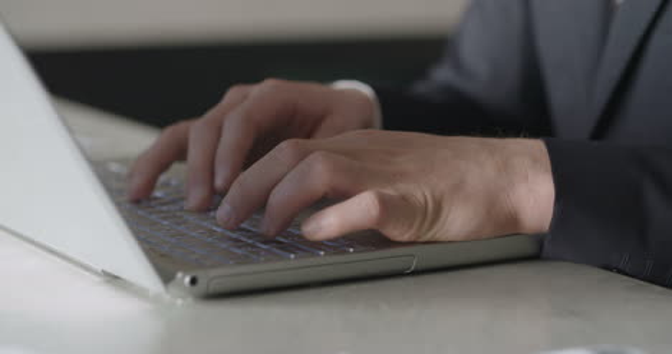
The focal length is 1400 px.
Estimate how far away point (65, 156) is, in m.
0.671
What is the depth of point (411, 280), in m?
0.757
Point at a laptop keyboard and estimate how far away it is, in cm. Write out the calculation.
Position in the image: (206, 234)
Opposite edges: (117, 205), (384, 245)
Apparent size = sqrt((384 - 117)^2 + (245 - 205)^2) = 270 px
Real size ≈ 15.0 cm
Distance from the camera = focal length * real size / apparent size = 1400 * 15.0 / 270 = 77.8 cm
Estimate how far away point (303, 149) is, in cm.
79.1
